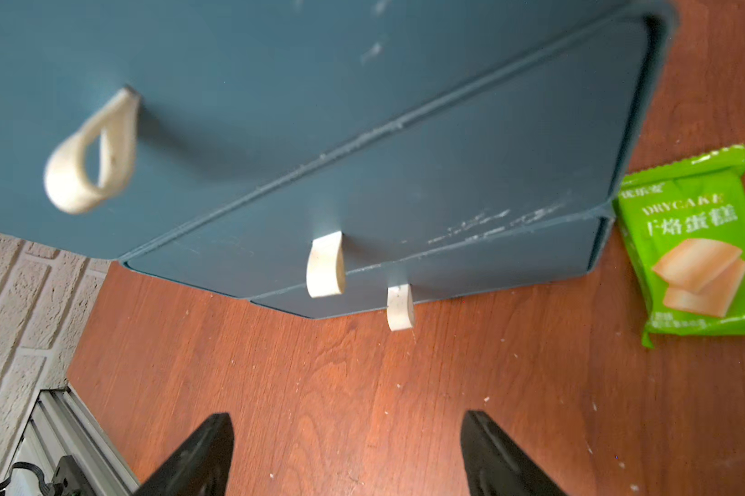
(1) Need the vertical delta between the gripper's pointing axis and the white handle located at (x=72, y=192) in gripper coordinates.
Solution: up by 7.3 centimeters
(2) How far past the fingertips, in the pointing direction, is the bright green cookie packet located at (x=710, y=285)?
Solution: 4.5 centimeters
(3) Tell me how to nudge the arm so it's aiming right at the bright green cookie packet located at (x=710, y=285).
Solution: right by 14.6 centimeters, then up by 2.3 centimeters
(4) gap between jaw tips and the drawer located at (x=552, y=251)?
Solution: 10.9 centimeters
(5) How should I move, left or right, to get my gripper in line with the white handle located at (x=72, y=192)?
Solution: left
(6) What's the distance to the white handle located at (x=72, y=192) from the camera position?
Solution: 5.6 centimeters
